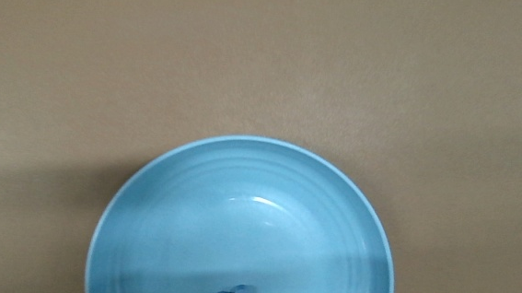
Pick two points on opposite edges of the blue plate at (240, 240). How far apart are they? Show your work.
Physical size ~ 19.5 cm
Opposite edges: (86, 277), (392, 277)
Apparent size = 392 - 86 = 306 px
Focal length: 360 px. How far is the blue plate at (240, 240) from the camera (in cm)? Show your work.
Depth = focal length * physical size / apparent size = 360 * 19.5 / 306 = 22.9 cm
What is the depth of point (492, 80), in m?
0.24
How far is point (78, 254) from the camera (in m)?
0.25
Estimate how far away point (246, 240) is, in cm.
24.3
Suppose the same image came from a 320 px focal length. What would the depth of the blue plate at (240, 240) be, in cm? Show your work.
Depth = focal length * physical size / apparent size = 320 * 19.5 / 306 = 20.4 cm
